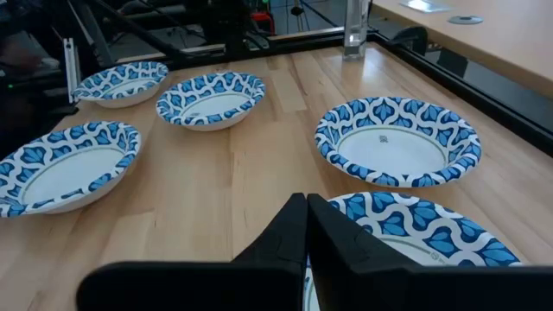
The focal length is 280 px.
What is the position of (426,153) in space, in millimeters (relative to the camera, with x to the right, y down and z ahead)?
(183, -4, 341)

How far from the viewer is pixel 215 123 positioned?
1.403ft

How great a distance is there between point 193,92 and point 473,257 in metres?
0.490

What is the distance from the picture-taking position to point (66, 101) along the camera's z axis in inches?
24.43

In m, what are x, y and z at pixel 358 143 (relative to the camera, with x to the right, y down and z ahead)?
(0.112, -0.018, 0.387)

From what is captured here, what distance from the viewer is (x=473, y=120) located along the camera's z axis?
411mm

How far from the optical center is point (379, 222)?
0.260 meters

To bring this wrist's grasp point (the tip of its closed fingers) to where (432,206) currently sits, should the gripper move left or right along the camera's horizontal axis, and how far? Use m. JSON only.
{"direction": "right", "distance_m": 0.125}

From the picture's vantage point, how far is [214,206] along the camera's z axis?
32.9 centimetres

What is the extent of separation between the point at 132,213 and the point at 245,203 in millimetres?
137

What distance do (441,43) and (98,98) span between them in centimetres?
73.6

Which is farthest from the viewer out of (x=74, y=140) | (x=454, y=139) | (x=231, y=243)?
(x=74, y=140)

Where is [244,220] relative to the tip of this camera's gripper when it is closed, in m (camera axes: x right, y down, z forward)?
(-0.047, 0.052, 0.198)

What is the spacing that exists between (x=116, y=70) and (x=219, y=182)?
0.480 metres

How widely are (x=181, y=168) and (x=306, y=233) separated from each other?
1.129 feet

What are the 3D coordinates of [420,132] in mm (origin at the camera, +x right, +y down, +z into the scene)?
(191, -32, 372)

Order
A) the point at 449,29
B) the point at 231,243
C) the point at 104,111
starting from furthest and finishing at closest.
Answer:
the point at 449,29
the point at 104,111
the point at 231,243

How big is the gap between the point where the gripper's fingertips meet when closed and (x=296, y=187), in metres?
0.231

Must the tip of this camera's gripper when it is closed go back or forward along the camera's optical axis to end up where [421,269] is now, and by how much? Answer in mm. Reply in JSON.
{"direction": "back", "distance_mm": 74}

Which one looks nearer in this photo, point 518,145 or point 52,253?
point 52,253

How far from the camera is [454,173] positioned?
27.1 cm

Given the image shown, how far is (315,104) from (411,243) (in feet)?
1.001

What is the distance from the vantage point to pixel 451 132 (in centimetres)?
33.8

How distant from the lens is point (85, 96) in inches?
21.33

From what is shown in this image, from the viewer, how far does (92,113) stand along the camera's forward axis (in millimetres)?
562

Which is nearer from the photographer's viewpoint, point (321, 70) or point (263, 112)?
point (263, 112)

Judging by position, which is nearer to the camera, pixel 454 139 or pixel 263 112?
pixel 454 139
